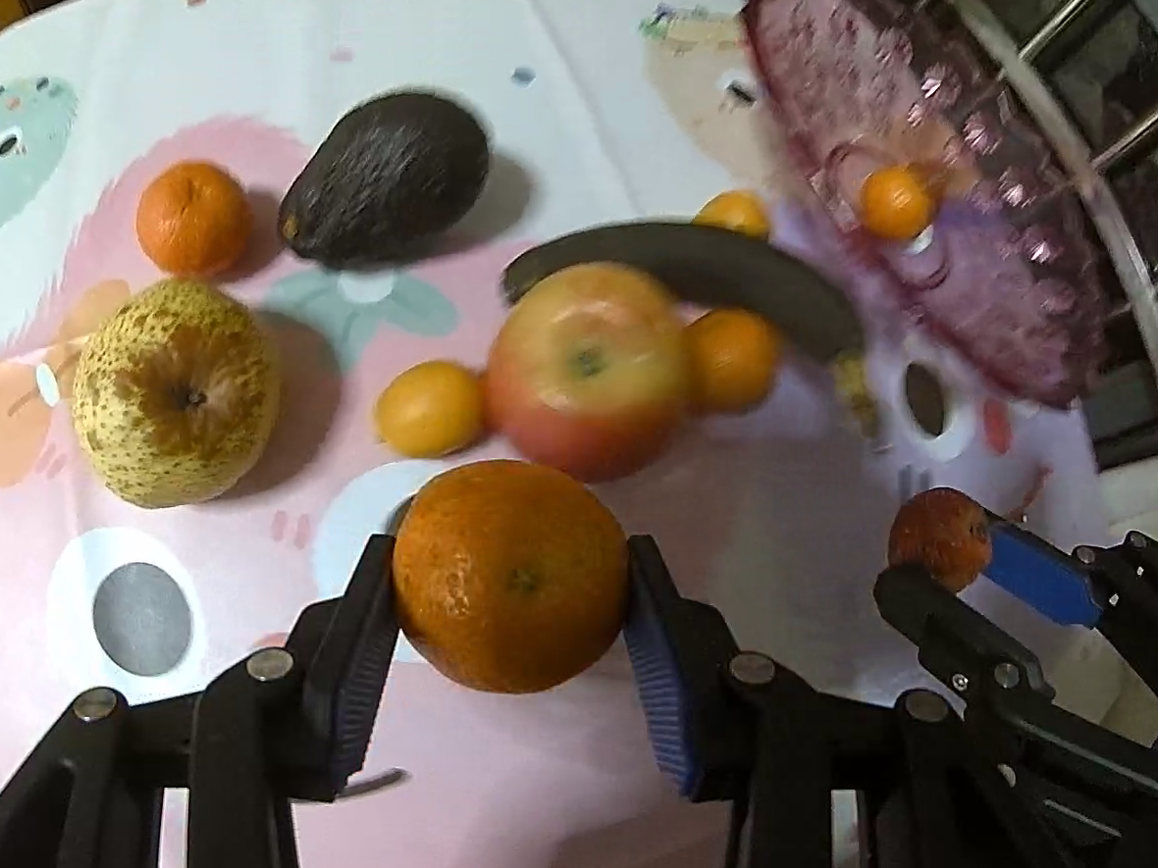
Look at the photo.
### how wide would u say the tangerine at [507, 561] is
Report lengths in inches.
approx. 1.6 in

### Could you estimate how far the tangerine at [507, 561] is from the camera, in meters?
approx. 0.095 m

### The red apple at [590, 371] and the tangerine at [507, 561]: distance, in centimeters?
approx. 8.5 cm

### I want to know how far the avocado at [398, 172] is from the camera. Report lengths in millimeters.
approx. 185 mm

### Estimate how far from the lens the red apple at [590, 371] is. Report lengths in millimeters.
approx. 169 mm

